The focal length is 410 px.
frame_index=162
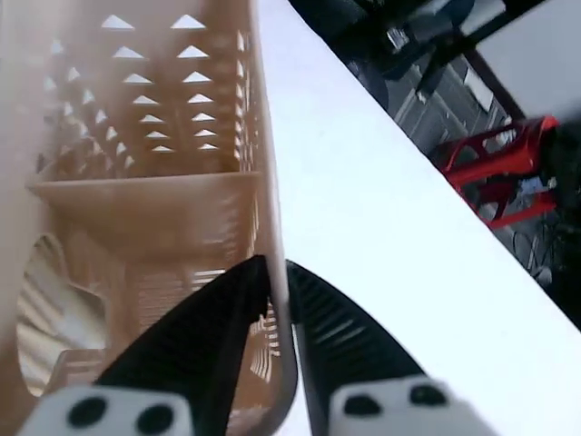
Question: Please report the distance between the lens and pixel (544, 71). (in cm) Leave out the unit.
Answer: 158.4

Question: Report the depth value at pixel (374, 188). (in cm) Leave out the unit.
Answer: 38.7

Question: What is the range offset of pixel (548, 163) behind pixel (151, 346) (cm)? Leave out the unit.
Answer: 107.1

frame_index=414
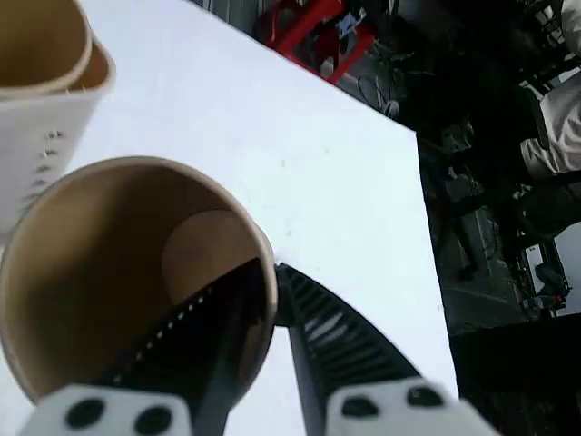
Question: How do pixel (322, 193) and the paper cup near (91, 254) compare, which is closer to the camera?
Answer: paper cup near (91, 254)

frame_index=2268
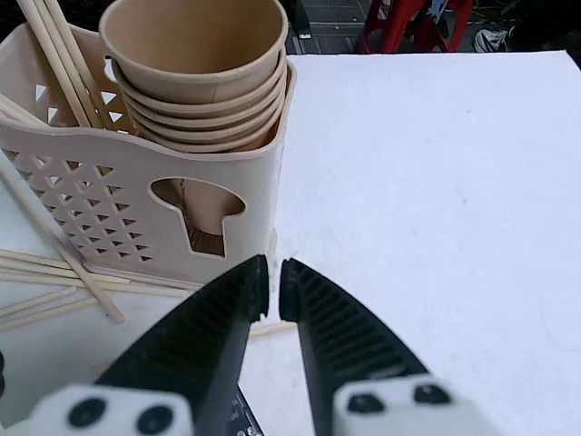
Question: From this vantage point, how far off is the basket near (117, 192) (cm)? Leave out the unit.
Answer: 21.7

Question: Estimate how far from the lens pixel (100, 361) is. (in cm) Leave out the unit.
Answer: 27.4

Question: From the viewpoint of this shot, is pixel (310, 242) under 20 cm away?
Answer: no

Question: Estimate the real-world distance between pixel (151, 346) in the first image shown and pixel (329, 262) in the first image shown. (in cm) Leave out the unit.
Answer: 25.2

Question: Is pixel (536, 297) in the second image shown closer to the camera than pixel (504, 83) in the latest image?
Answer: no

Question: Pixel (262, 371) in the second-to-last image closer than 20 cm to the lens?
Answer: no

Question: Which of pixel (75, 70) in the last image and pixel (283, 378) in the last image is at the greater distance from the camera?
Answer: pixel (283, 378) in the last image

